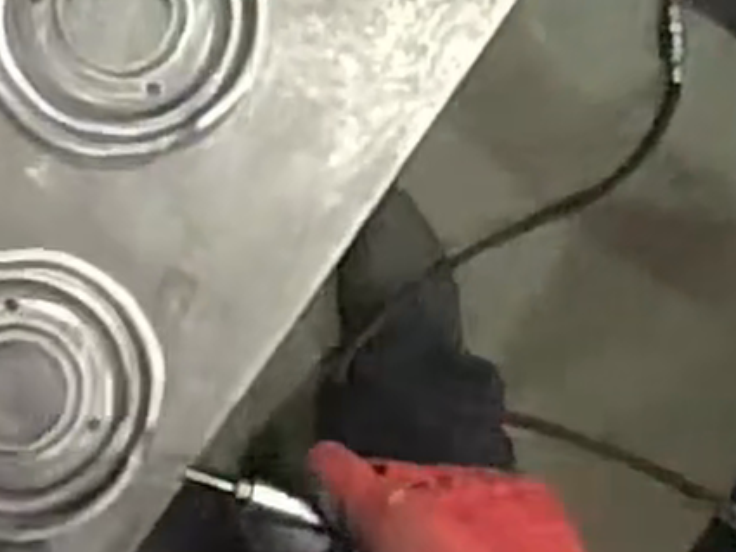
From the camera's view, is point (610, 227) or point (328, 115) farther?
point (610, 227)

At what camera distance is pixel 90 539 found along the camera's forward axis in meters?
0.514

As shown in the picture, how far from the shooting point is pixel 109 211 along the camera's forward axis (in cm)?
51.5

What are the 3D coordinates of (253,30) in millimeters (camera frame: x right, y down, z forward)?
(-42, -90, 506)

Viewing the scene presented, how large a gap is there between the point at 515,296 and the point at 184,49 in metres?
0.860

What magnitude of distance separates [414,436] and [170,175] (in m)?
0.581

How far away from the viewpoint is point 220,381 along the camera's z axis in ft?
1.701

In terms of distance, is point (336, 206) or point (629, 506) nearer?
point (336, 206)

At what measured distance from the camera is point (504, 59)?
1276mm

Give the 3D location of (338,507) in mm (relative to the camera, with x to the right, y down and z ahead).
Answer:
(-10, 79, 467)

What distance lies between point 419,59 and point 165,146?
0.102 meters

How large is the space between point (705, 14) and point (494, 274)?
1.001ft

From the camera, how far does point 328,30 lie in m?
0.519

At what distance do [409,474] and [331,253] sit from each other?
94 millimetres

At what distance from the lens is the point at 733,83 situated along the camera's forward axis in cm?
130.2

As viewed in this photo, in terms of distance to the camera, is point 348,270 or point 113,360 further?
point 348,270

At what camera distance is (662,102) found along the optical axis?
131.0 cm

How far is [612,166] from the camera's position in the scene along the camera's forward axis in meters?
1.321

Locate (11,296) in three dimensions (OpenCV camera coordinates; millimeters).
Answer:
(-131, 8, 501)

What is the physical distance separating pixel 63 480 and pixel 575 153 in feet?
2.921

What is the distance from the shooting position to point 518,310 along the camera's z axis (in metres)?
1.335
